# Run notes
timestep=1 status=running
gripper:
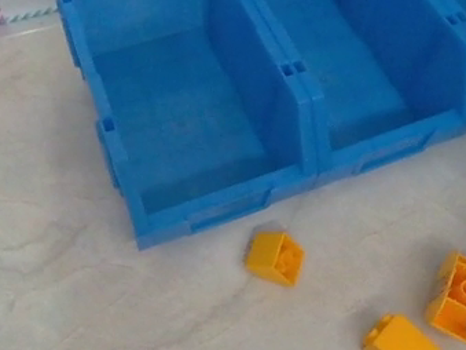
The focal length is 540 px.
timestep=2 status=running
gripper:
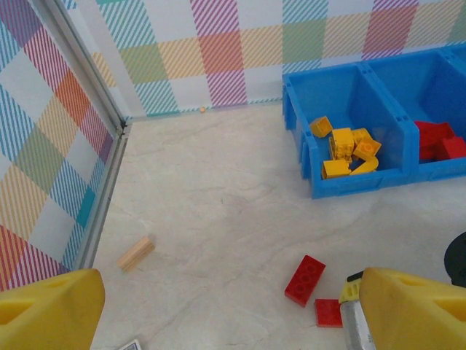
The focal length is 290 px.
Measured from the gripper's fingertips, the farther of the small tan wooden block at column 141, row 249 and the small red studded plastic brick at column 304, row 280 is the small tan wooden block.
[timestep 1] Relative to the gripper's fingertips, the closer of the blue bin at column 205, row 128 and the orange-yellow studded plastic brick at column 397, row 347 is the orange-yellow studded plastic brick.
